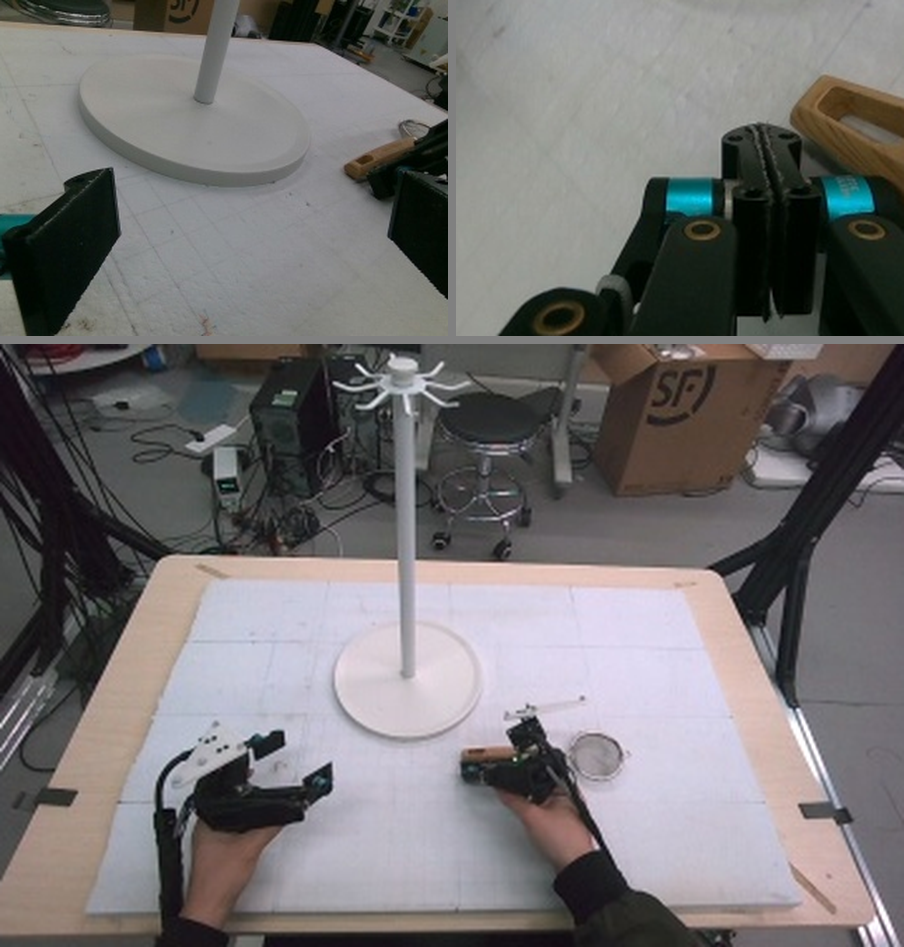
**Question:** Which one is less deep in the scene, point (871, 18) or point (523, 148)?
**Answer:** point (871, 18)

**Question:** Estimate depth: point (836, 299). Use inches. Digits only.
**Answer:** 2.7

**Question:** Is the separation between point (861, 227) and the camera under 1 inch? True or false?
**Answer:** false

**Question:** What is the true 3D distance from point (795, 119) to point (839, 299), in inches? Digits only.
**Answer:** 1.8

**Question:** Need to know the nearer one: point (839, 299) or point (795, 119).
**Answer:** point (839, 299)

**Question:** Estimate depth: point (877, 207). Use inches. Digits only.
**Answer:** 2.9

